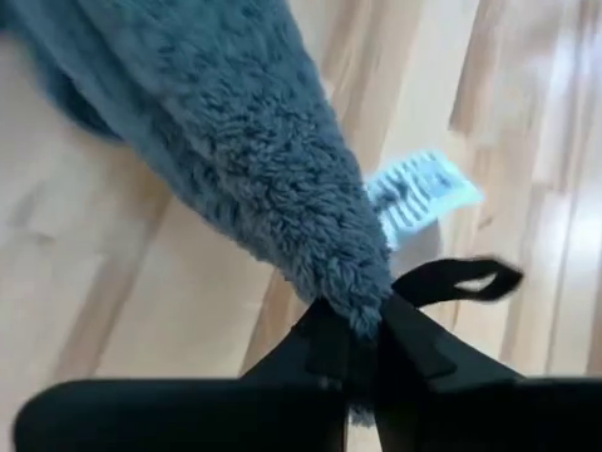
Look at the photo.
how far away is point 74,283 from the camera in this shot
Give it in mm.
=> 205mm
In this picture, how far from the camera is point 178,206, in mm?
=> 226mm
Between point 478,114 and point 123,210, which is further from where the shot was taken?
=> point 478,114
Point 275,127 — depth, in mm?
=> 111mm
